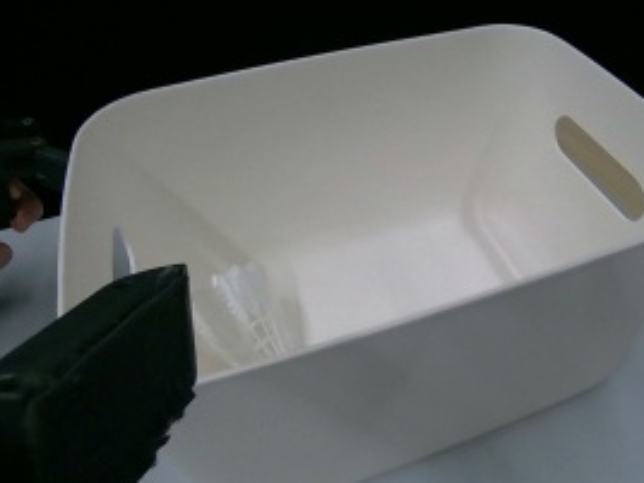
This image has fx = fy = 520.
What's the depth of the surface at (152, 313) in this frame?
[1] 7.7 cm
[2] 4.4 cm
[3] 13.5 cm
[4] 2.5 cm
[1] 7.7 cm
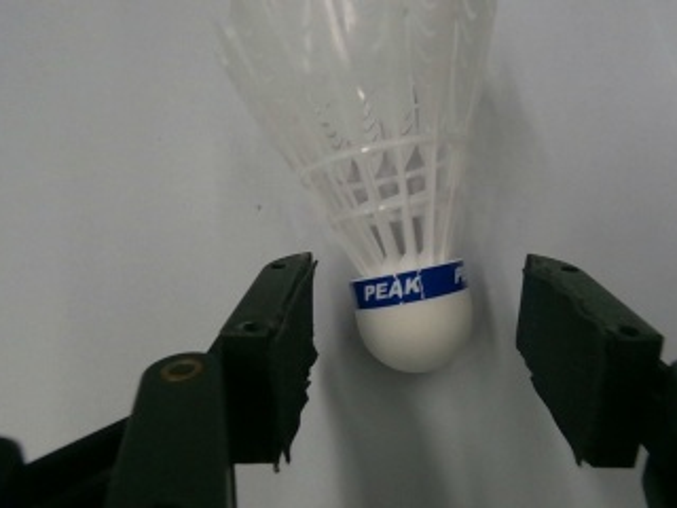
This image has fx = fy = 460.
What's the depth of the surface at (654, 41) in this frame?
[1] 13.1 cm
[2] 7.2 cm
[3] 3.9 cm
[1] 13.1 cm
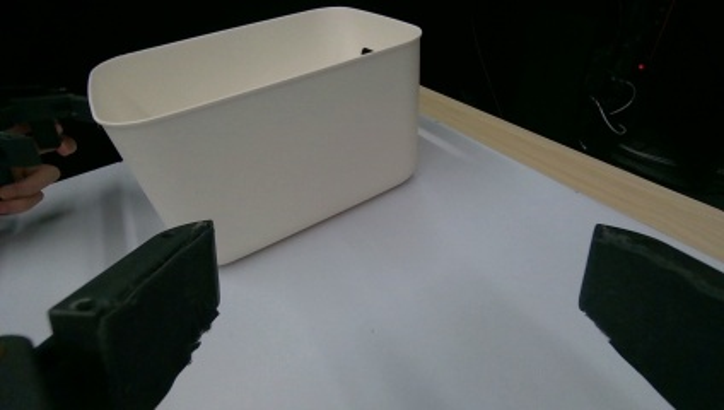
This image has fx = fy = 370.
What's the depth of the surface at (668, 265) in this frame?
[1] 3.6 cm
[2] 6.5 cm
[2] 6.5 cm
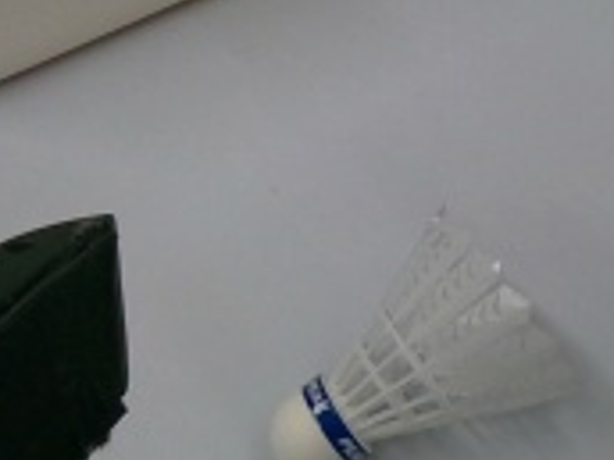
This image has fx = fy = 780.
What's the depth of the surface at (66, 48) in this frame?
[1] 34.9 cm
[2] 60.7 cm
[1] 34.9 cm
